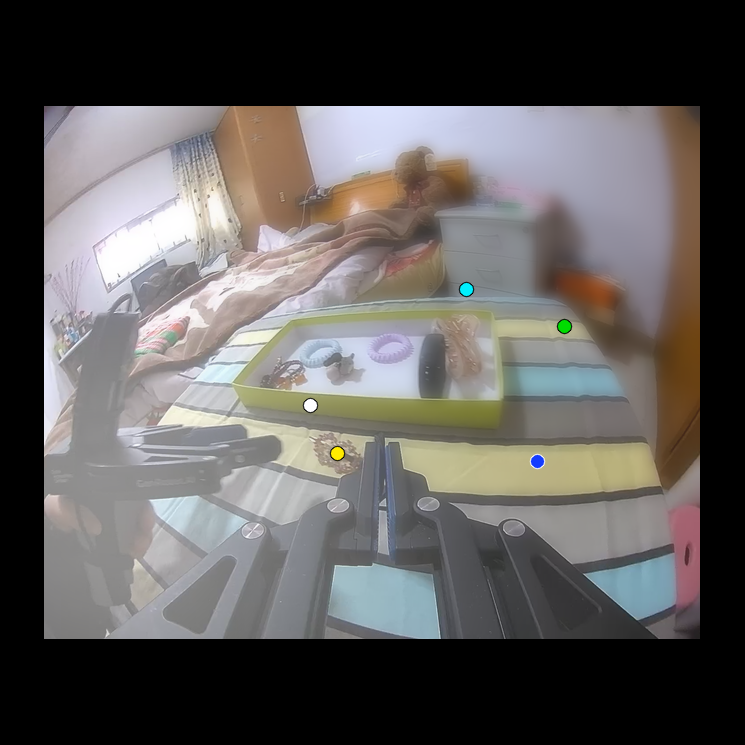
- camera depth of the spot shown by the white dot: 25.2 centimetres
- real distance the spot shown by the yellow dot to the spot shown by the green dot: 32.0 centimetres
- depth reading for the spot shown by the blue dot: 16.9 centimetres
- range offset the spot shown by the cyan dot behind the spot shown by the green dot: 74.8 centimetres
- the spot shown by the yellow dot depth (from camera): 21.8 centimetres
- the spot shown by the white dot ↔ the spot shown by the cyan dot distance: 97.7 centimetres
